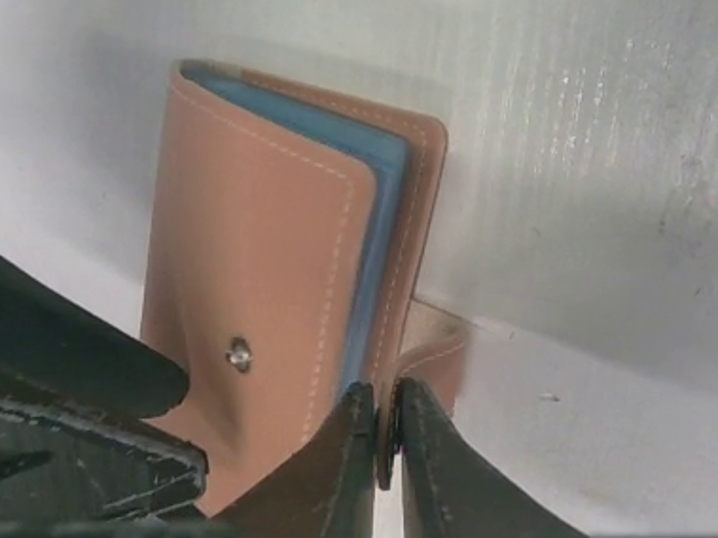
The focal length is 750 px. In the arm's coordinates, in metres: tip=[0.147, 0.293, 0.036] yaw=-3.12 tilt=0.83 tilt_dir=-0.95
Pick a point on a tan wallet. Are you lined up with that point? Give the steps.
Tan wallet: pixel (262, 207)
Where the gripper would land if it went straight down: (450, 355)
Error right in the picture ≈ -0.039 m
Error up in the picture ≈ 0.033 m
Picture right, in the arm's axes = (cos(yaw), sin(yaw)) = (cos(-3.12), sin(-3.12)) = (-1.000, -0.022)
Picture up, in the arm's axes = (-sin(yaw), cos(yaw)) = (0.022, -1.000)
Move = error right × picture right + error up × picture up = -0.039 × (-1.000, -0.022) + 0.033 × (0.022, -1.000) = (0.040, -0.032) m
Goal = tip + move = (0.147, 0.293) + (0.040, -0.032) = (0.187, 0.261) m
Length of the move = √(0.040² + (-0.032)²) = 0.051 m
Lined up (within 0.02 m)? 0.051 ≥ 0.02, so no
